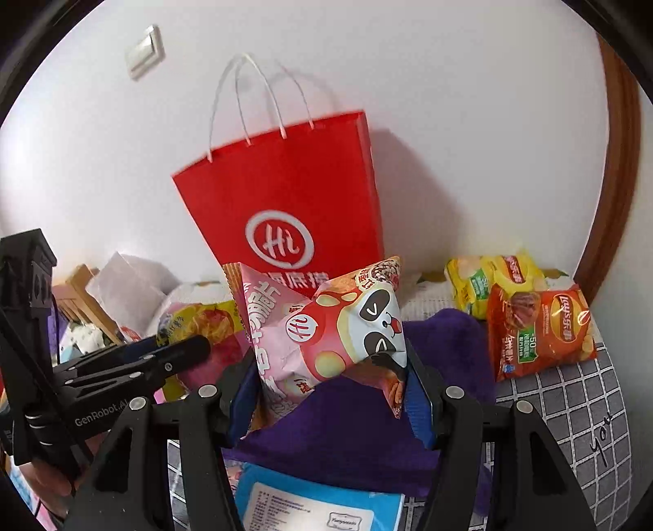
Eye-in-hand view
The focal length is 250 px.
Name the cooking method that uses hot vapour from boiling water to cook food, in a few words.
Steaming
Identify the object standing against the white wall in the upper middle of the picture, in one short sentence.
It is a red paper shopping bag with white handles.
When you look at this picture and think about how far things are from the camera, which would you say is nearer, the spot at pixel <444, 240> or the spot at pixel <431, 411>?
the spot at pixel <431, 411>
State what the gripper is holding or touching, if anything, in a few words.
A pink panda-print snack bag
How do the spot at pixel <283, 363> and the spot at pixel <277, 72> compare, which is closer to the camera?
the spot at pixel <283, 363>
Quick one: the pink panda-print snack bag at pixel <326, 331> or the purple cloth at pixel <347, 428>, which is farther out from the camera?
the purple cloth
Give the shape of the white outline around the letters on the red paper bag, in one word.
Circle
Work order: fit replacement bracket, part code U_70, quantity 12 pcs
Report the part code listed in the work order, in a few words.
U_70
